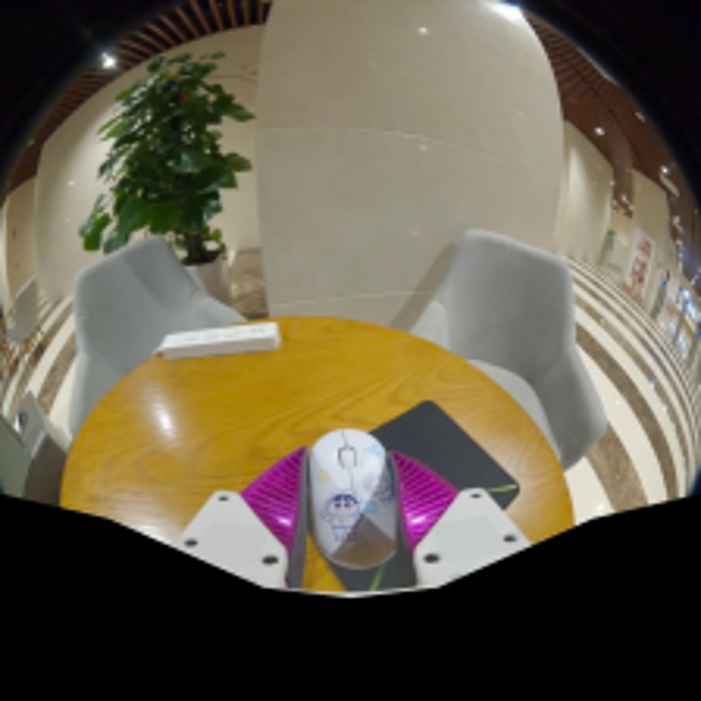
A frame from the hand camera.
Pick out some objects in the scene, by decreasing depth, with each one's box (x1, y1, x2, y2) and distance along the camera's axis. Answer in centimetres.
1. gray chair: [410, 228, 607, 469], 88.0 cm
2. white power strip: [153, 322, 282, 360], 45.4 cm
3. black mouse pad: [329, 401, 519, 591], 34.9 cm

